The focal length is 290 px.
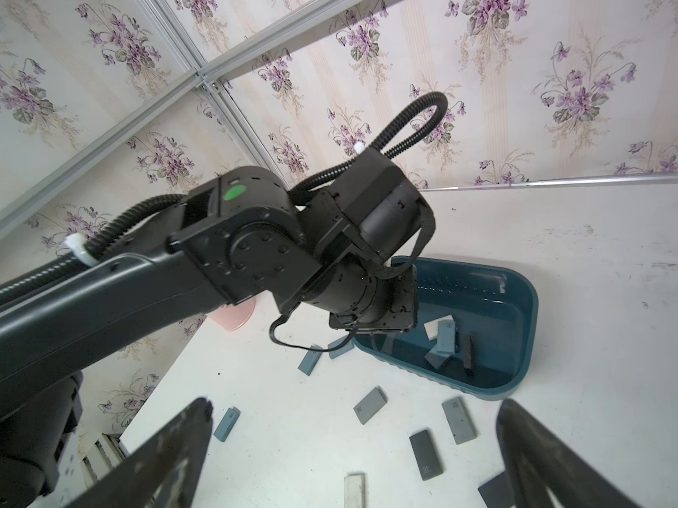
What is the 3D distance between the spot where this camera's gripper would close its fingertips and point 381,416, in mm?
356

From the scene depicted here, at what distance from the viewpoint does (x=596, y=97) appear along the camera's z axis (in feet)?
1.427

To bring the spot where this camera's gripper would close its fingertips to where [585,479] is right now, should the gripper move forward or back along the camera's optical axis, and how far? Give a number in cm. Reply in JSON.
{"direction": "back", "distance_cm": 3.4}

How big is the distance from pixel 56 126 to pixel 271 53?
0.430 m

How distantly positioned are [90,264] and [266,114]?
0.711 m

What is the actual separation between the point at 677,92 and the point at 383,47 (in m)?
0.450

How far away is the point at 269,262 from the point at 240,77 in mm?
715

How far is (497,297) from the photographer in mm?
422

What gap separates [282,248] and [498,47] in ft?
1.668

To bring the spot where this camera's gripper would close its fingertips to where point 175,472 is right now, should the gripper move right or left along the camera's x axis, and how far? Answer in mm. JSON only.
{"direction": "left", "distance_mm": 49}

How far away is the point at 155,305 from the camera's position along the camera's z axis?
17.4 centimetres

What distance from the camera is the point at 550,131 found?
495mm

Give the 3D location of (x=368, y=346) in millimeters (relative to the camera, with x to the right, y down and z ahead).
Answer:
(48, 138, 458)

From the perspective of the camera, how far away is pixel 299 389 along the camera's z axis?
0.494 metres

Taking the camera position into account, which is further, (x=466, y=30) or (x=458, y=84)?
(x=458, y=84)

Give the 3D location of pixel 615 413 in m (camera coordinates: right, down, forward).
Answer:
(0.299, 0.161, 0.298)

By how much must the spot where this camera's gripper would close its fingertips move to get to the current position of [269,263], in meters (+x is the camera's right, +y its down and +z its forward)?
(-0.047, -0.044, 0.085)

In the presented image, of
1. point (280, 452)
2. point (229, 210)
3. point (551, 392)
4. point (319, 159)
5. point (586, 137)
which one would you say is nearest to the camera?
point (229, 210)

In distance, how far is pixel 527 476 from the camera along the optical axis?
7.9cm

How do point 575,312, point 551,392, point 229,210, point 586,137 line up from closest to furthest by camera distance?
point 229,210 < point 551,392 < point 575,312 < point 586,137

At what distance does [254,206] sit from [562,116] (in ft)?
1.855

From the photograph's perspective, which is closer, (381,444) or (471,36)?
(381,444)

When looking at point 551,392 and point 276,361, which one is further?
point 276,361

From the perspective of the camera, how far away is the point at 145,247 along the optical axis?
0.165m

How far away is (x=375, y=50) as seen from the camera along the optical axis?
0.541 meters

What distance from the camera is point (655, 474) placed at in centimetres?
26.2

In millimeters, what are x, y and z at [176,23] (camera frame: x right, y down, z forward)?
(-364, -484, 653)
